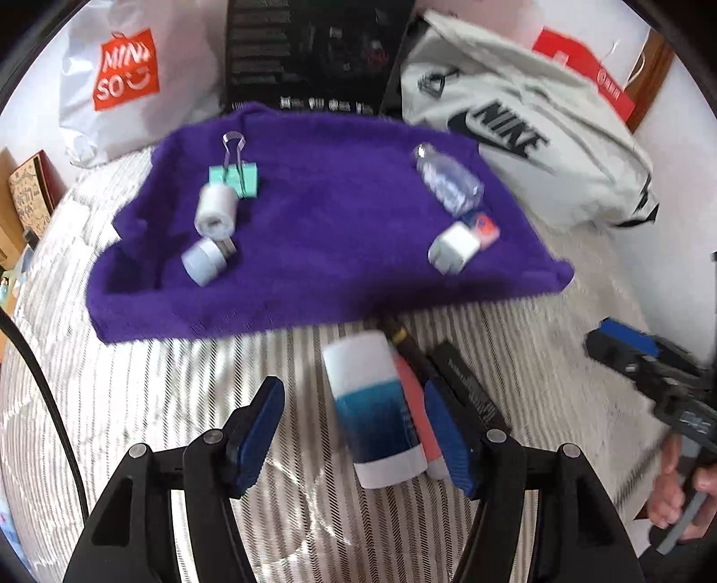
What is the depth value of the white charger @ (x=453, y=247)? Tell me briefly.

Roughly 18.1 centimeters.

What is the depth value of the pink jar @ (x=486, y=227)? Tell me briefly.

Roughly 21.2 centimeters.

What is the depth value of the purple towel @ (x=323, y=251)? Tell me briefly.

Roughly 18.8 centimeters.

What is the depth value of the blue-and-white tube @ (x=377, y=404)? Tell me briefly.

Roughly 12.1 centimeters.

What is the depth value of the small grey plug @ (x=204, y=263)? Tell me briefly.

Roughly 14.6 centimeters.

What is the depth value of the green binder clip @ (x=235, y=177)? Tell me briefly.

Roughly 18.9 centimeters.

How far does the camera sit from the white roll @ (x=216, y=211)? Tell me briefly.

Around 15.8 centimeters.

Compute the norm of the vector from the pink jar @ (x=486, y=227) to the white roll @ (x=216, y=211). Tell me briefly.

About 21.4 centimeters.

